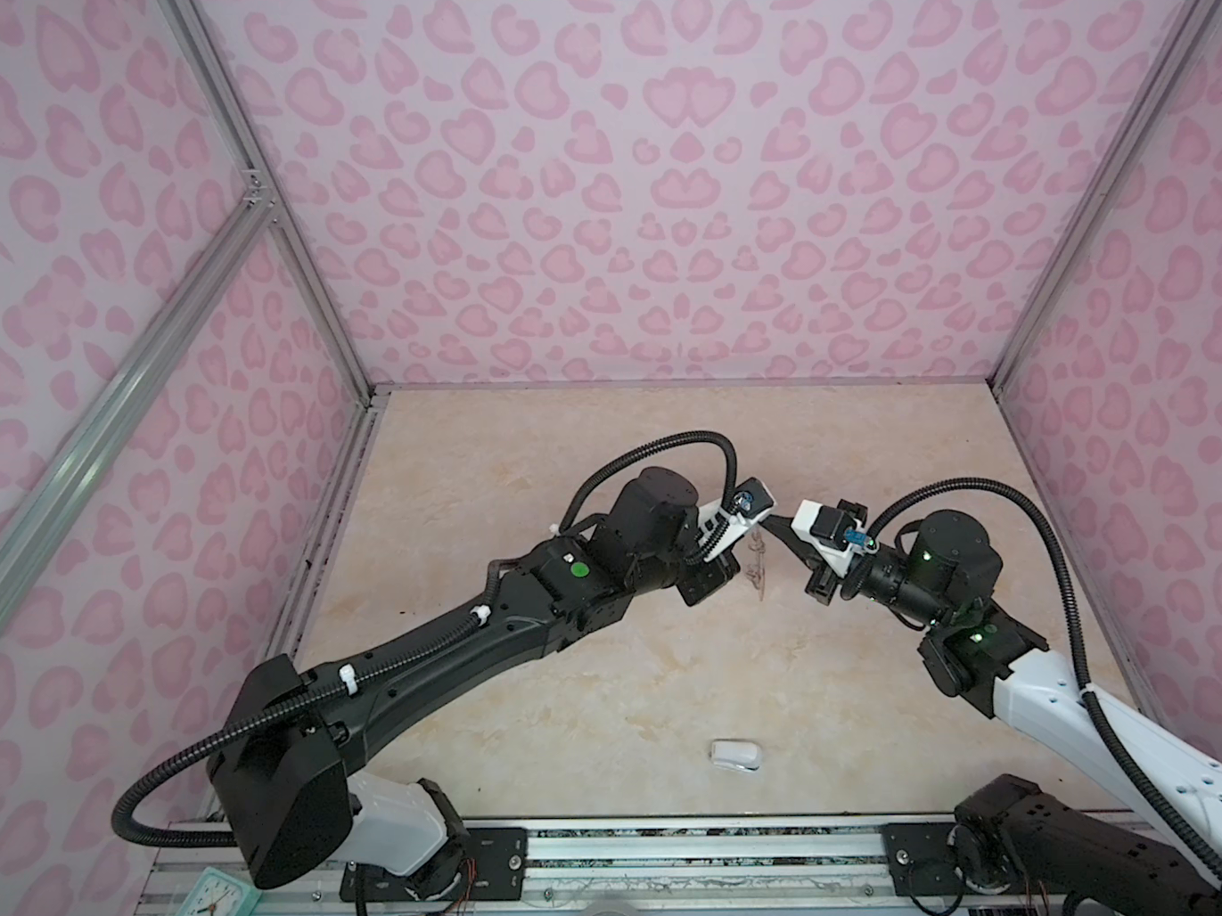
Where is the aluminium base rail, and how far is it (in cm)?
(921, 855), 75.0 cm
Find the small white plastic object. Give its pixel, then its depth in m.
(729, 753), 0.810 m
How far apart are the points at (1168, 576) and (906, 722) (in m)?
0.406
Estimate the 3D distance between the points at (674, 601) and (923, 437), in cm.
53.7
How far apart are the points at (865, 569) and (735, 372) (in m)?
0.649
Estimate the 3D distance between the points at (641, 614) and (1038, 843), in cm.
51.1
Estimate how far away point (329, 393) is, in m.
1.166
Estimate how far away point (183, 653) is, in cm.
81.5
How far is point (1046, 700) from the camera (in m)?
0.531
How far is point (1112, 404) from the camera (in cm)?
98.7
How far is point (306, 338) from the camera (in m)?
1.087
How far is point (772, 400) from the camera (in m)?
1.209
